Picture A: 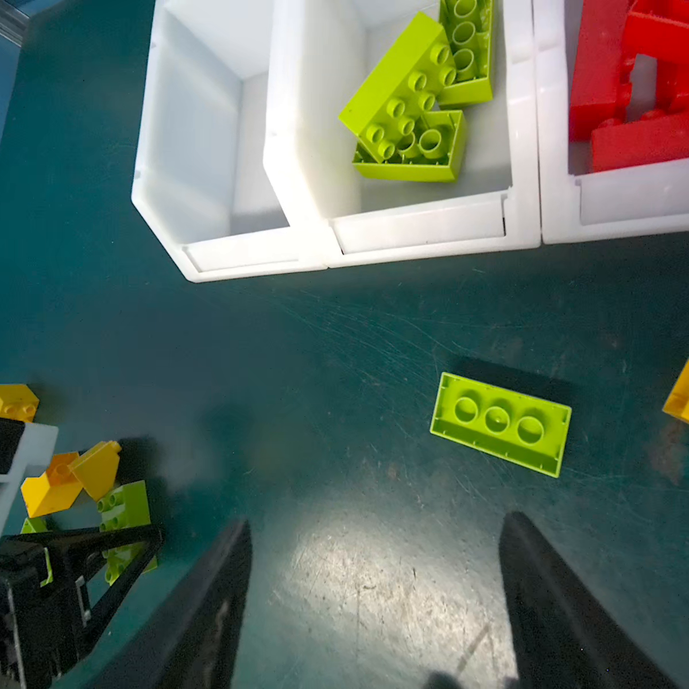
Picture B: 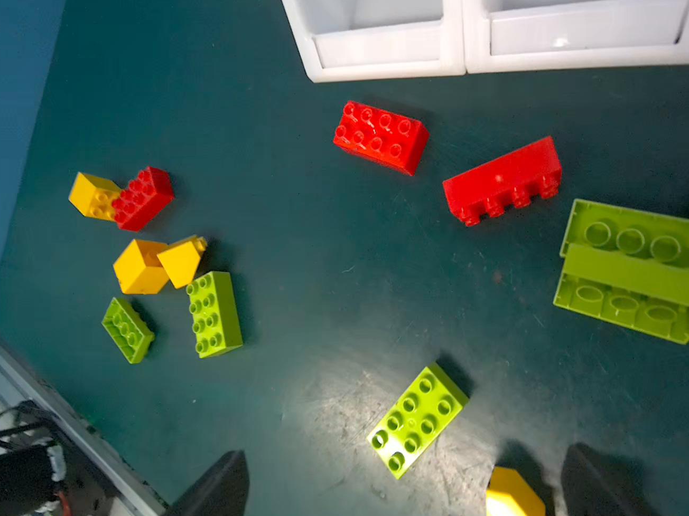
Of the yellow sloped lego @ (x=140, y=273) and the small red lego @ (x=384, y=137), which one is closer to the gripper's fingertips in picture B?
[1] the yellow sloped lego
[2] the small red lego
2
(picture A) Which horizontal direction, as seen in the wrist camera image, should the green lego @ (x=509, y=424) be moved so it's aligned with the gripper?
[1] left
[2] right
1
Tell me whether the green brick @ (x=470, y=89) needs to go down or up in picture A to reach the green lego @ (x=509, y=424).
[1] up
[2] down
2
